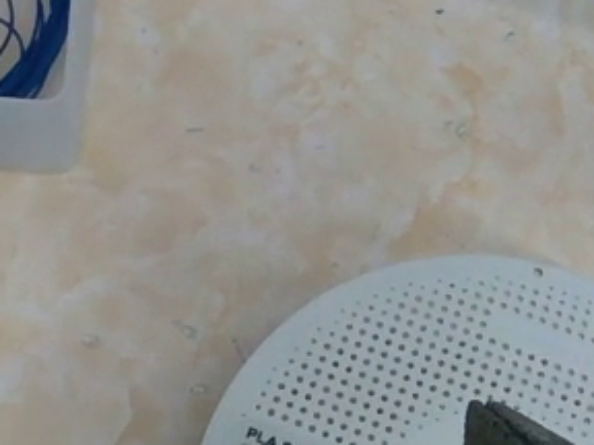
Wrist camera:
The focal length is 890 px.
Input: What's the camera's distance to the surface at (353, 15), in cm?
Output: 43.1
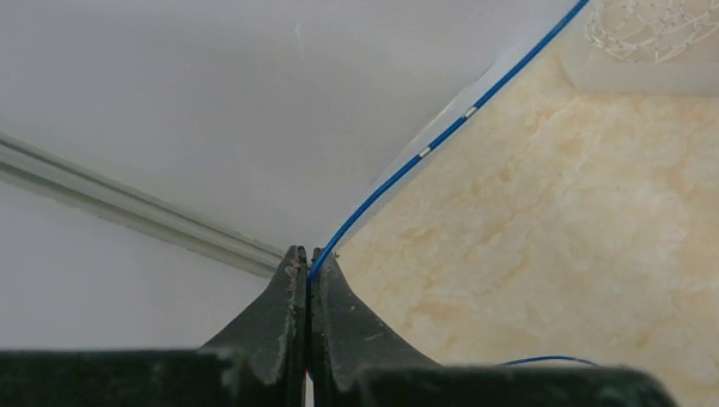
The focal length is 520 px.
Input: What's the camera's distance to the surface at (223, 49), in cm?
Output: 50.0
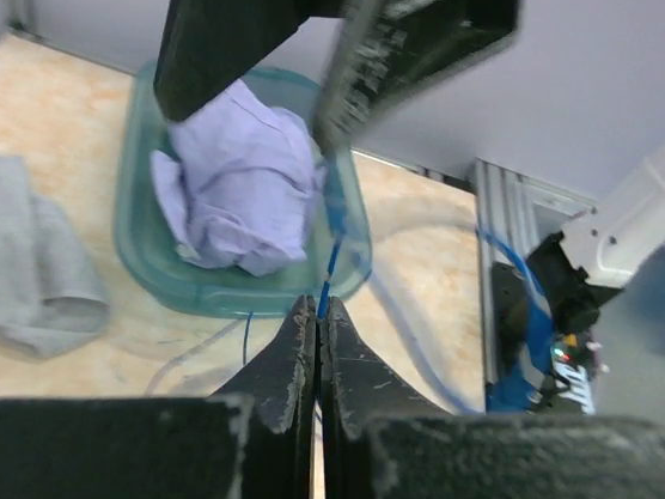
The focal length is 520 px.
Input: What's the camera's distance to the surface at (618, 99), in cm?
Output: 73.1
